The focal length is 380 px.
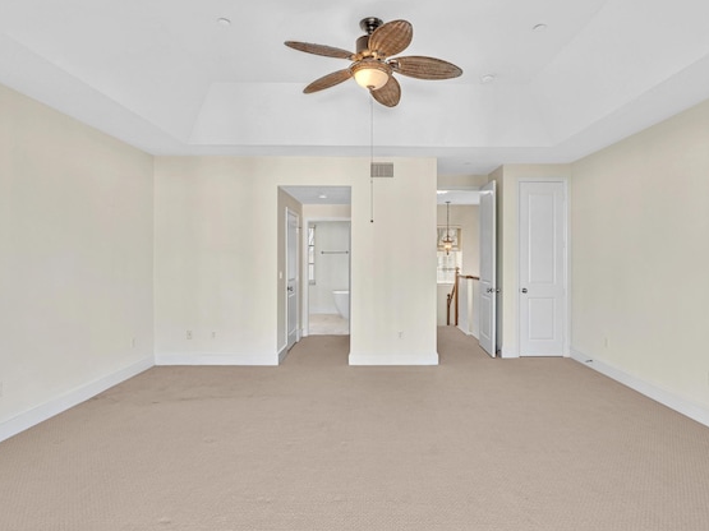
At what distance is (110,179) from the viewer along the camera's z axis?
4.13 m

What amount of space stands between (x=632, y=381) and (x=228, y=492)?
3946mm

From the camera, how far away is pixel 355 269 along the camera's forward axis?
4.84 m

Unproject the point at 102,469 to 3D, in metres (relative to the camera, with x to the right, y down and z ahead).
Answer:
(-1.60, 1.30, 2.51)

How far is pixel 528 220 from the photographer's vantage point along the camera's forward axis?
5106 millimetres

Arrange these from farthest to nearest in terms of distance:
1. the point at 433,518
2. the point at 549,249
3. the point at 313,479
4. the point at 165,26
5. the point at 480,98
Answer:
the point at 549,249, the point at 480,98, the point at 165,26, the point at 313,479, the point at 433,518

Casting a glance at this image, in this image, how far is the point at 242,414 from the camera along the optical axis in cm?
337

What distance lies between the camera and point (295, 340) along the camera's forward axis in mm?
6164

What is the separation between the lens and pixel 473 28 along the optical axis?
9.63 feet

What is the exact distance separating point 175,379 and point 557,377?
170 inches

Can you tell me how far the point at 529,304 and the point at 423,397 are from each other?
7.81 ft

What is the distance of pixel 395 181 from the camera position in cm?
480

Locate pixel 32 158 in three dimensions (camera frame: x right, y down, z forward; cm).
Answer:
(-259, -86, 321)

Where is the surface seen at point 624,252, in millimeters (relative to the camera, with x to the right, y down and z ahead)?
(2945, -145, 3964)

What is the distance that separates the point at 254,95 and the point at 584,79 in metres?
3.16

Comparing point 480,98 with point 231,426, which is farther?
point 480,98

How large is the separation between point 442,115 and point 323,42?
4.96 feet

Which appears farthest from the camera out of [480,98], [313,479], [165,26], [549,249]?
[549,249]

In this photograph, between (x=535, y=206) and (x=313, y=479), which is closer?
(x=313, y=479)

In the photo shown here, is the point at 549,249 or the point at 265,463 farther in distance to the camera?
the point at 549,249

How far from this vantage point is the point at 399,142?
4.21 meters

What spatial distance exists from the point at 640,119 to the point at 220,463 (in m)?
4.50

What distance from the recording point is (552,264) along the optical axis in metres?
5.08
